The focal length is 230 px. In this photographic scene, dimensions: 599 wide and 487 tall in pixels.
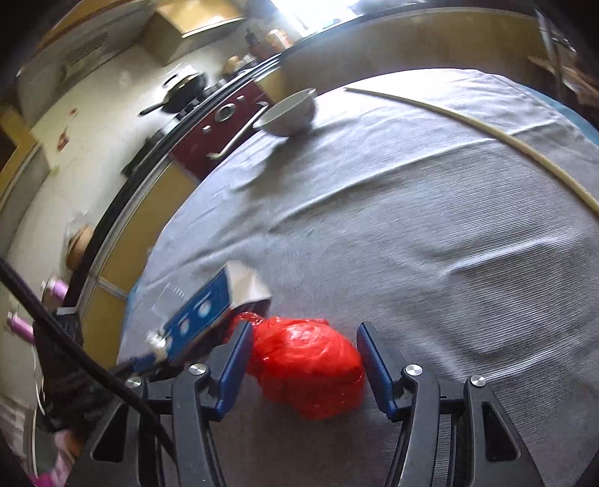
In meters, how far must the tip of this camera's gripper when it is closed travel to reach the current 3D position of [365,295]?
0.04

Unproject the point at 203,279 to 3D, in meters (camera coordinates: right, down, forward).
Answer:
(-0.124, 0.019, 0.267)

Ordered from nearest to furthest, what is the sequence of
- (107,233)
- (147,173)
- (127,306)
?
(127,306) < (107,233) < (147,173)

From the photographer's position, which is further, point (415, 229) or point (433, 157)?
point (433, 157)

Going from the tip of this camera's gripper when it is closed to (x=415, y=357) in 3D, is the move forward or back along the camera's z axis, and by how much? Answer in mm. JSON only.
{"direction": "back", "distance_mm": 24}

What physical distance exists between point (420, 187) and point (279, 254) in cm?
13.5

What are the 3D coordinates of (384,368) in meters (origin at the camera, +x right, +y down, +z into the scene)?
(0.031, 0.040, 0.078)

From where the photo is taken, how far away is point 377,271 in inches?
5.74

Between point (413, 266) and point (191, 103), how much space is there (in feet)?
3.53

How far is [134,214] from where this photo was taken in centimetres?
51.4

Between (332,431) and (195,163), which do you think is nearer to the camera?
(332,431)

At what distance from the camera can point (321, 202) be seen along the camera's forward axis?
0.21m

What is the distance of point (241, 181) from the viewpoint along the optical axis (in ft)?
1.20

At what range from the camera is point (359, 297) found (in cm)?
14.4

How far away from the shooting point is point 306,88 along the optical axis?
1.08 meters

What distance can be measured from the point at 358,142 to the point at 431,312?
21.3 cm

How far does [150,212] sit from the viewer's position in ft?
1.81

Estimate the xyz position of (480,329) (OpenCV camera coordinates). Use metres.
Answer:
(0.093, 0.034, 0.091)

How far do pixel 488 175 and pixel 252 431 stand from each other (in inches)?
10.25

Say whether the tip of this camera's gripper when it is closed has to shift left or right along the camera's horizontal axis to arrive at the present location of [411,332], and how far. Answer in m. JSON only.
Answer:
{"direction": "right", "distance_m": 0.059}

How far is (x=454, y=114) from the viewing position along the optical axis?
0.17 meters

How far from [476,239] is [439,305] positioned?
50mm

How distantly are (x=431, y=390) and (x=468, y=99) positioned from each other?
0.32 m

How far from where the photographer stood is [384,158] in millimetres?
200

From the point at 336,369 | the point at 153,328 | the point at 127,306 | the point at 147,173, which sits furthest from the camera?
the point at 147,173

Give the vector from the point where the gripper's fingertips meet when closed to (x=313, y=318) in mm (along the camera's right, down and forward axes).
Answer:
(6, 1, 25)

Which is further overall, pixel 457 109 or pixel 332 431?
pixel 457 109
